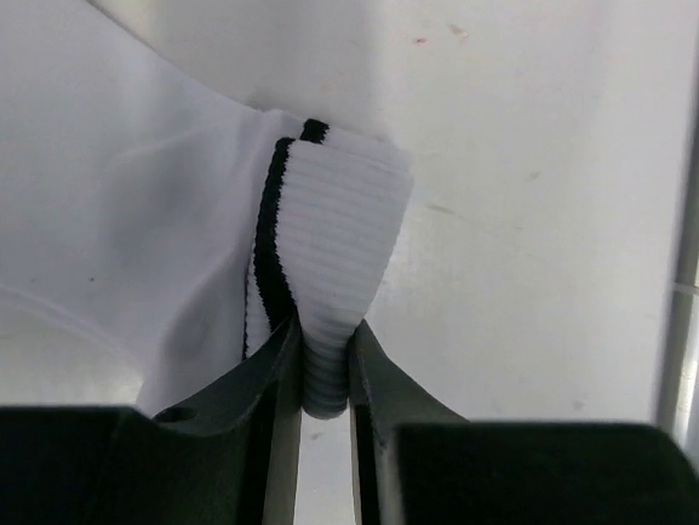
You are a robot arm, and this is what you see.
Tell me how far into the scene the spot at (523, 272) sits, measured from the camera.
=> roughly 7.3 inches
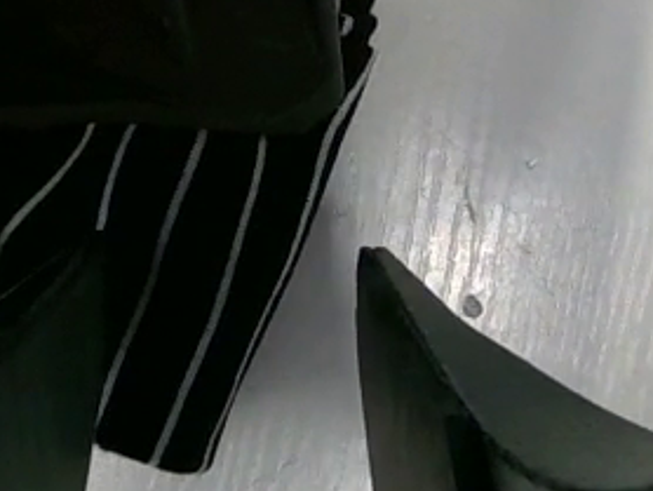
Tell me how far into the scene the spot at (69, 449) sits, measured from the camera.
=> roughly 4.6 inches
